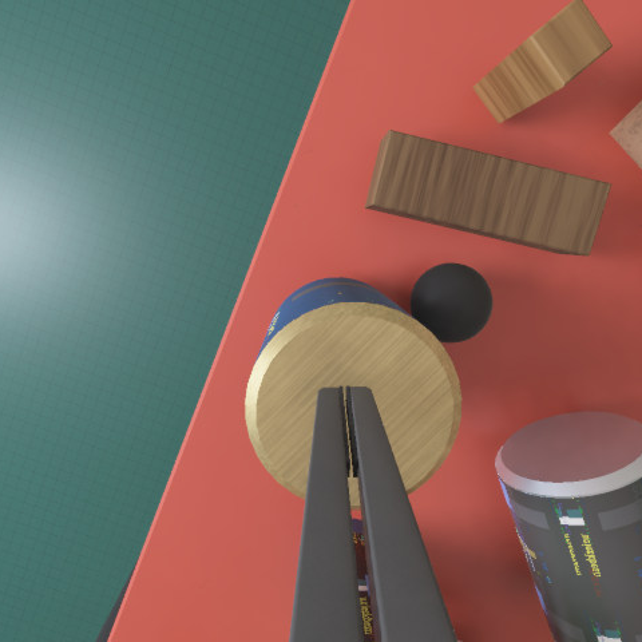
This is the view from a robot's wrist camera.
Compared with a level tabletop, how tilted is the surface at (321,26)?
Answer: 0 degrees.
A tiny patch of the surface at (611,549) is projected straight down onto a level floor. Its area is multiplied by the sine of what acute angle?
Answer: 77 degrees.
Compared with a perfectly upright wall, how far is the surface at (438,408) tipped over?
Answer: 90 degrees.
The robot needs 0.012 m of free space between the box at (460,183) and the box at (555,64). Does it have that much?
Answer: Yes.
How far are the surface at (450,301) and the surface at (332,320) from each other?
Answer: 0.092 m.
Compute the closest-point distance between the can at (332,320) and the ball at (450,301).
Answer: 0.004 m.
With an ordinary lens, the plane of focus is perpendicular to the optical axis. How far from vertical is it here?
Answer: 80 degrees.
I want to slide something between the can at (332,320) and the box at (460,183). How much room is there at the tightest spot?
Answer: 0.037 m.
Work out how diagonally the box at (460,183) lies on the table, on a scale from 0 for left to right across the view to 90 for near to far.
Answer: 13 degrees.
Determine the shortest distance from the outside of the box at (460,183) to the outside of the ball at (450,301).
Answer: 0.017 m.
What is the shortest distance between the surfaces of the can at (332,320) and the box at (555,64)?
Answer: 0.103 m.
